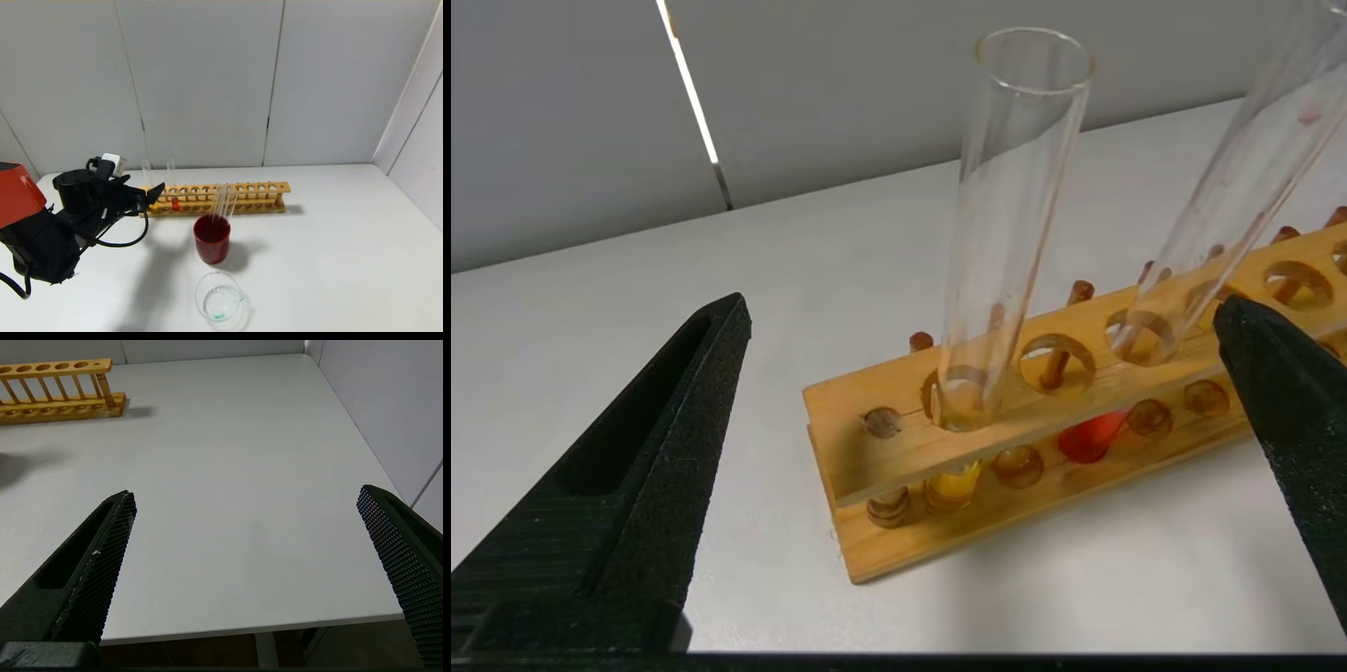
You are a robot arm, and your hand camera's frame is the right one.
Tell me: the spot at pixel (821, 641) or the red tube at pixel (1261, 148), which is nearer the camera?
The red tube at pixel (1261, 148)
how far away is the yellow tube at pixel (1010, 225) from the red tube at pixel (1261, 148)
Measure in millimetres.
~55 millimetres
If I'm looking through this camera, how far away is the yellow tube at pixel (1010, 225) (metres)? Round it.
~0.11 metres
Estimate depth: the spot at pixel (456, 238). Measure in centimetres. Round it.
~32 centimetres
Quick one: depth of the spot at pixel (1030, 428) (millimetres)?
~163 millimetres
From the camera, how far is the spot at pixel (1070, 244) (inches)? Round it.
~13 inches
